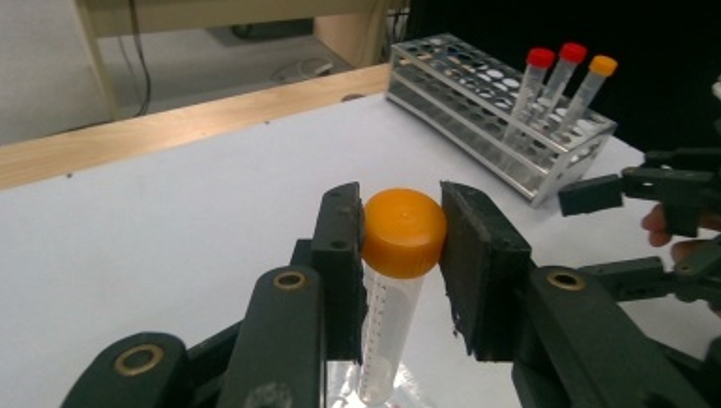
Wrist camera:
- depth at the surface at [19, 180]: 382 mm.
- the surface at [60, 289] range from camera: 286 mm.
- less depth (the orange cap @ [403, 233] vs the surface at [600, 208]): The orange cap @ [403, 233].
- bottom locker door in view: No.
